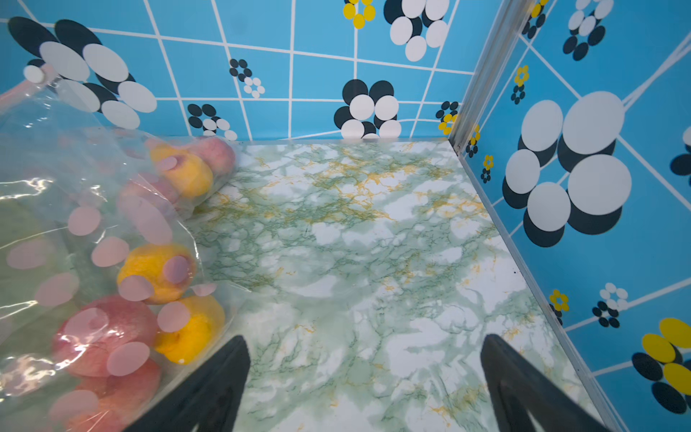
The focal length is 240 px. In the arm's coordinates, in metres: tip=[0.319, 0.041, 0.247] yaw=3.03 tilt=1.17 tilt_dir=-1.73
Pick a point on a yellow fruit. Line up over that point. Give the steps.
Yellow fruit: pixel (181, 345)
Where the gripper would land: (338, 403)
Gap right in the picture ~ -0.161 m
Gap up in the picture ~ 0.037 m
Picture right, in the arm's axes = (cos(yaw), sin(yaw)) = (cos(3.03), sin(3.03)) = (-0.994, 0.111)
Picture up, in the arm's axes = (-sin(yaw), cos(yaw)) = (-0.111, -0.994)
Move = gap right * picture right + gap up * picture up = -0.161 * (-0.994, 0.111) + 0.037 * (-0.111, -0.994) = (0.156, -0.055) m
Target = tip + move = (0.319, 0.041) + (0.156, -0.055) = (0.475, -0.014) m
Length of the move = sqrt(0.156**2 + (-0.055)**2) = 0.165 m
Lined up before moving (within 0.02 m)? 0.165 >= 0.02, so no
